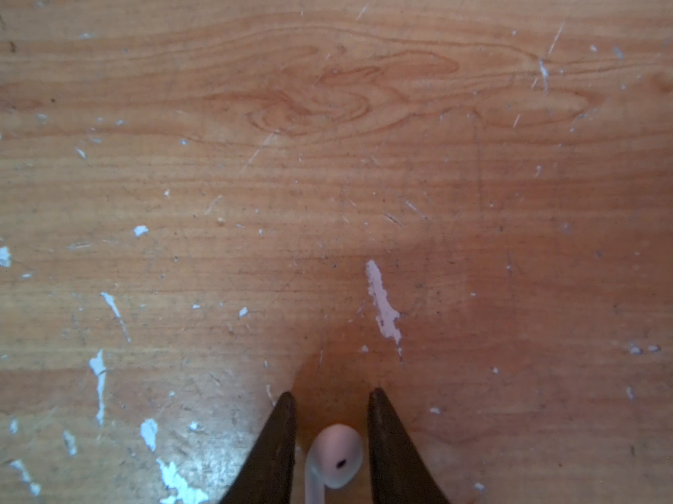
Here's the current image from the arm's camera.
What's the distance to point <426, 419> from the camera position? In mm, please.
101 mm
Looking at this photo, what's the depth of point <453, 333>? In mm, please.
103 mm
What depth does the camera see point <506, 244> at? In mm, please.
105 mm
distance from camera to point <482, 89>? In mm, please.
109 mm
